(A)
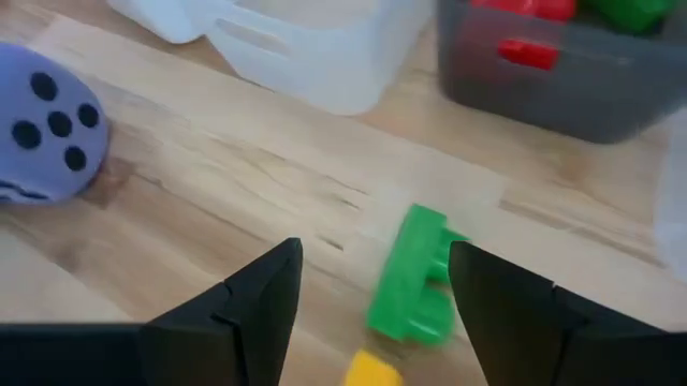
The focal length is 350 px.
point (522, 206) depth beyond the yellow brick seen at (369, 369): 4.7 centimetres
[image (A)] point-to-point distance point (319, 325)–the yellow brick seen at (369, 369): 4.7 centimetres
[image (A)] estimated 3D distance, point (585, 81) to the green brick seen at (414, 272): 12.3 centimetres
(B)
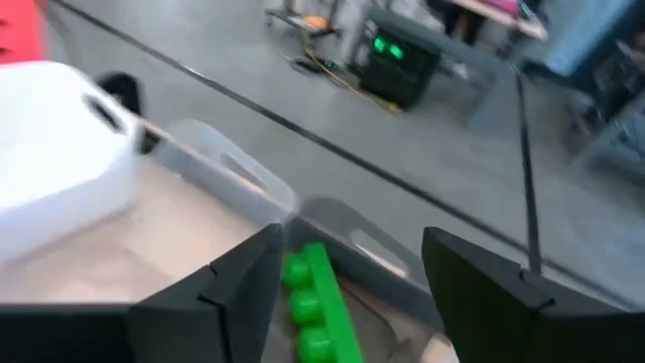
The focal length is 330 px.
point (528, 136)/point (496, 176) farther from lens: point (528, 136)
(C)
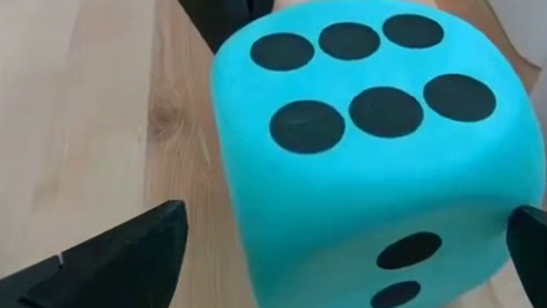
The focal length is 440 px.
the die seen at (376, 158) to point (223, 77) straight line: 4.4 centimetres
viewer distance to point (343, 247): 9.4 centimetres
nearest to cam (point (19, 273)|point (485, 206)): point (19, 273)
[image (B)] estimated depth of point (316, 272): 27.4 centimetres
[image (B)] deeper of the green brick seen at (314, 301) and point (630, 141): point (630, 141)
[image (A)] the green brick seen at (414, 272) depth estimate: 16.4 centimetres
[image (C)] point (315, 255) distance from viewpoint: 9.5 centimetres
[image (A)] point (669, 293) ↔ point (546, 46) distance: 13.7 centimetres
